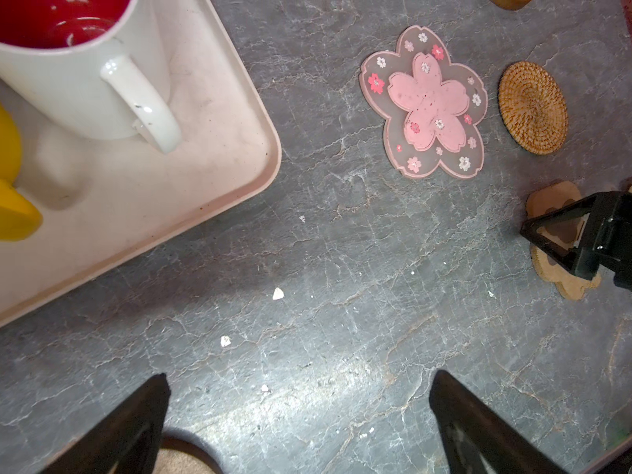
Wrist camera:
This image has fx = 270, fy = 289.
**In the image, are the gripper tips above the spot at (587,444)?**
Yes.

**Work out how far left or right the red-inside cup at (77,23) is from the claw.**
Left by 141 mm.

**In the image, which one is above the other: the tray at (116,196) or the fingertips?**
The tray at (116,196).

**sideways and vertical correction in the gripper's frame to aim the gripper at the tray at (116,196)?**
Left by 120 mm and up by 29 mm.

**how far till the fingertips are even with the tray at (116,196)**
110 mm.

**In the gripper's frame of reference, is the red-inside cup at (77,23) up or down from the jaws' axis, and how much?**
Up by 125 mm.

